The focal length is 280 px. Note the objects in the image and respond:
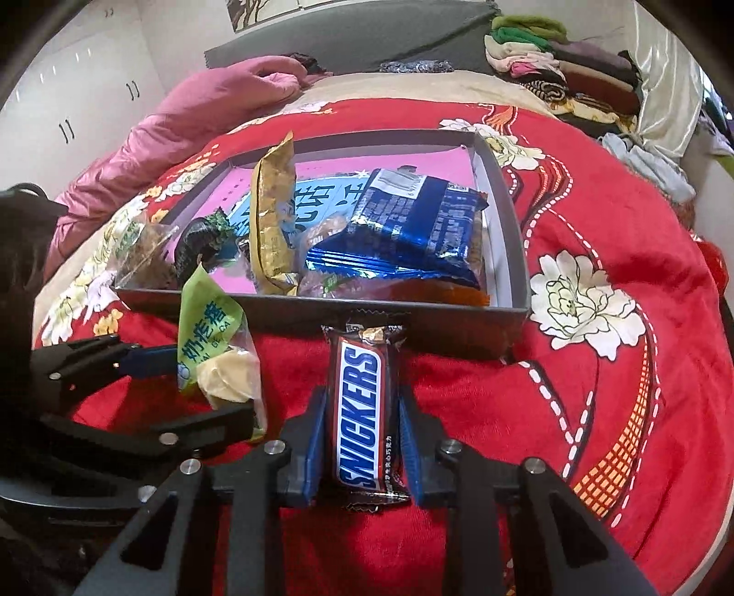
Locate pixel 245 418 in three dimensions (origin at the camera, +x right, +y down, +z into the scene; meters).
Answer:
(-0.053, 0.044, 0.112)

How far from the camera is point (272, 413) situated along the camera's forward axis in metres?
0.125

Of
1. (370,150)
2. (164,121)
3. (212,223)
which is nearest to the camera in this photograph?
(212,223)

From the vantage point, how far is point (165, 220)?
0.222m

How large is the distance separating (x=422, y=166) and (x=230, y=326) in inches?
8.46

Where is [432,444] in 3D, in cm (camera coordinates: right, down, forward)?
(2.2, 3.9, 8.1)

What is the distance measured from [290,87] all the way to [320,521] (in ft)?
3.895

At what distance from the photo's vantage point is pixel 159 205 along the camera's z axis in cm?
26.7

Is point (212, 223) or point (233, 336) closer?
point (233, 336)

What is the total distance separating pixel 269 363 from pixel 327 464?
6.2 cm

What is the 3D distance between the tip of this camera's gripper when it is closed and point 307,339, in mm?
40

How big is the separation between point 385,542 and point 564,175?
1.013ft

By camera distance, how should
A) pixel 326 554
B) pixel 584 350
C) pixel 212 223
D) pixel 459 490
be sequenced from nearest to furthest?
pixel 459 490 → pixel 326 554 → pixel 584 350 → pixel 212 223

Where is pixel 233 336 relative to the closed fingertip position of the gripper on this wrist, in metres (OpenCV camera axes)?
(-0.068, -0.028, 0.004)

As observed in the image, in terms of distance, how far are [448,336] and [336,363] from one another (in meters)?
0.049

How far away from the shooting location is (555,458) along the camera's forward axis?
86 millimetres

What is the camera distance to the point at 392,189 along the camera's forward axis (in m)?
0.114

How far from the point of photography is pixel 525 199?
0.579 feet

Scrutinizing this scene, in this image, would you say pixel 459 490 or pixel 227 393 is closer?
pixel 459 490

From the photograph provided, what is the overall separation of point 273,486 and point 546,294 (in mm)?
172

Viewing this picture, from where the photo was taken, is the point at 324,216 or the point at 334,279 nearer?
the point at 334,279

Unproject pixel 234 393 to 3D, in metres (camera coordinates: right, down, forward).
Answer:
(-0.059, 0.033, 0.116)

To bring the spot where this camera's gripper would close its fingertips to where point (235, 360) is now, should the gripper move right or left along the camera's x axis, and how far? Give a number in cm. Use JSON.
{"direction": "left", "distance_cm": 6.1}

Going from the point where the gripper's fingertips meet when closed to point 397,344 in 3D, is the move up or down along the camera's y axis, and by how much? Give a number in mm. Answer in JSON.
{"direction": "up", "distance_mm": 27}

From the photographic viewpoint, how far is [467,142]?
0.223 metres

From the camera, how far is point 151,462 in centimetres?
6.8

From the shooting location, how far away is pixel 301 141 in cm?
26.7
